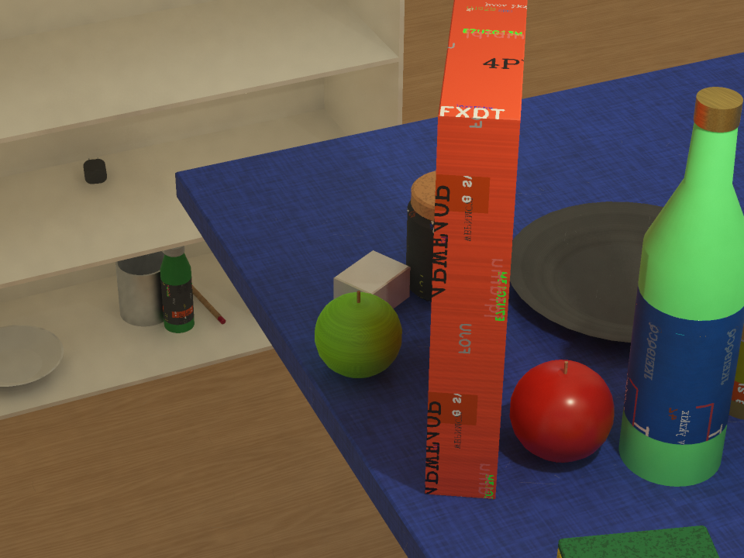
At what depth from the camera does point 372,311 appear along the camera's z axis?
1334 mm

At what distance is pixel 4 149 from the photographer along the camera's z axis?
2.450 metres

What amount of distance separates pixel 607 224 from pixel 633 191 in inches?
3.26

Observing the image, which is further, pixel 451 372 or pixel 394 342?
pixel 394 342

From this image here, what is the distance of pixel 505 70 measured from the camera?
1123 millimetres

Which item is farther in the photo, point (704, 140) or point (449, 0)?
point (449, 0)

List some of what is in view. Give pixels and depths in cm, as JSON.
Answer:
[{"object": "box", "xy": [473, 243], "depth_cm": 112.6}]

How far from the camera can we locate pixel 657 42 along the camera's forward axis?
10.867ft

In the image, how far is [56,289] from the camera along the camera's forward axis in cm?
261.3

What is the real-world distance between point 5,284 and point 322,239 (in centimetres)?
85.1

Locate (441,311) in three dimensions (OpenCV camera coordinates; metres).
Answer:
(0.046, 0.022, 1.160)

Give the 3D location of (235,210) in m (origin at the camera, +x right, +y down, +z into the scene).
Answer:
(-0.123, -0.062, 1.564)

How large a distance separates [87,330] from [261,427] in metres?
0.337

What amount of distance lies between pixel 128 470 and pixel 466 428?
1.151m

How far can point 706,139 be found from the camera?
1.126 meters

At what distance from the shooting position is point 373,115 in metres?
2.462

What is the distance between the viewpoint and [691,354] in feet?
3.920

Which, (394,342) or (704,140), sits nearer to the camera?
(704,140)
